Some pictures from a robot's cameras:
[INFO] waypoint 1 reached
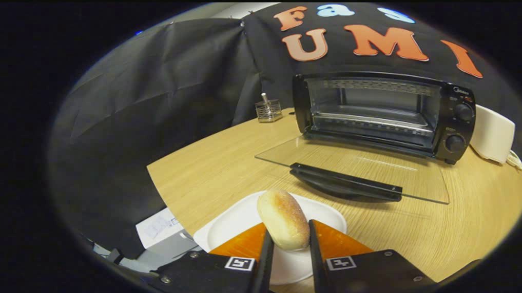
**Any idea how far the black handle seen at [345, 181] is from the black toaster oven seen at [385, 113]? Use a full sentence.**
The black toaster oven seen at [385, 113] lies at a distance from the black handle seen at [345, 181] of about 11.5 in.

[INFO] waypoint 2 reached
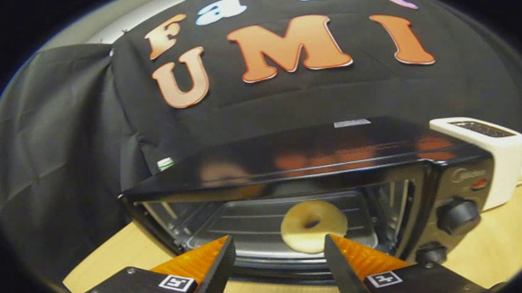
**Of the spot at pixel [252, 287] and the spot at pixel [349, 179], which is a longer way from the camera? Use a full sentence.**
When the spot at pixel [252, 287] and the spot at pixel [349, 179] are compared by camera distance, the farther is the spot at pixel [252, 287].

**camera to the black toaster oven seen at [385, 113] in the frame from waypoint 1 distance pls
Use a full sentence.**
The distance between the lens and the black toaster oven seen at [385, 113] in the frame from waypoint 1 is 12.6 in.

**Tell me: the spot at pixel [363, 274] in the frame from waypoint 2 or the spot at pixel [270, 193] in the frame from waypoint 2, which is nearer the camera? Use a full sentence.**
Of the spot at pixel [363, 274] in the frame from waypoint 2 and the spot at pixel [270, 193] in the frame from waypoint 2, the camera is closer to the spot at pixel [363, 274] in the frame from waypoint 2.

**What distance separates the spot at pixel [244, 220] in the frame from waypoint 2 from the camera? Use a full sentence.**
The depth of the spot at pixel [244, 220] in the frame from waypoint 2 is 10.7 in.

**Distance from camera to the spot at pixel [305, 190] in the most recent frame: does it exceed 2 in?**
Yes.

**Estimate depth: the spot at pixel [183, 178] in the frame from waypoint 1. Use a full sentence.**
In camera coordinates, the spot at pixel [183, 178] in the frame from waypoint 1 has a depth of 15.2 in.

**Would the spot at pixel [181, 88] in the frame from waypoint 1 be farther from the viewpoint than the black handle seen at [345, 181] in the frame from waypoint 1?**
Yes.

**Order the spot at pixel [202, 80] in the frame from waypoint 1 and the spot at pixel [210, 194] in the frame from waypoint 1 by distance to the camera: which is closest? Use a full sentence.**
In the depth comparison of the spot at pixel [202, 80] in the frame from waypoint 1 and the spot at pixel [210, 194] in the frame from waypoint 1, the closer one is the spot at pixel [210, 194] in the frame from waypoint 1.

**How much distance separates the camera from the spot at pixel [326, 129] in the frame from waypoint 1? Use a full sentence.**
The camera sees the spot at pixel [326, 129] in the frame from waypoint 1 at a depth of 14.8 in.

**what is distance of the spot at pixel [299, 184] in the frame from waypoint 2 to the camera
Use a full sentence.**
The photo places the spot at pixel [299, 184] in the frame from waypoint 2 at a depth of 4.8 in.

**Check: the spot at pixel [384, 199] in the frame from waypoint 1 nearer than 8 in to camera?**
Yes.

